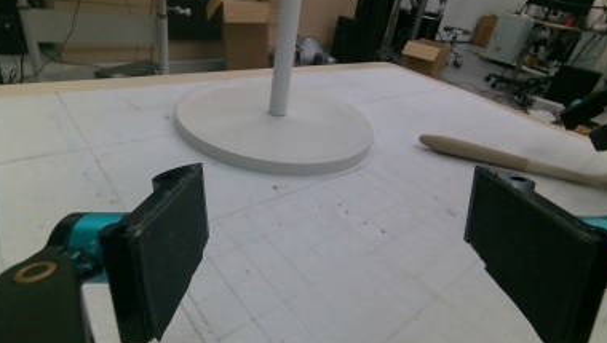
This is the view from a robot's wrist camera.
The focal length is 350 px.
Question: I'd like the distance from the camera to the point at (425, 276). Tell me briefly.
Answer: Approximately 9 inches.

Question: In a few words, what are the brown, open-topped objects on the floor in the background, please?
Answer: Cardboard boxes

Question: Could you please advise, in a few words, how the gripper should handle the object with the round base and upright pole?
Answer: Grasp the pole, keeping it upright

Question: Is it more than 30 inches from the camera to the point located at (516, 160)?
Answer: Nope.

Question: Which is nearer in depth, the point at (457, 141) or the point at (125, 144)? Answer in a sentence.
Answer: The nearer one is the point at (125, 144).

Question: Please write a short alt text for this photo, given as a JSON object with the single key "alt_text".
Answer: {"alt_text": "Wrist-camera view of two black gripper fingers over a white table holding a round-based stand and a wooden handle, with a cluttered workspace behind."}

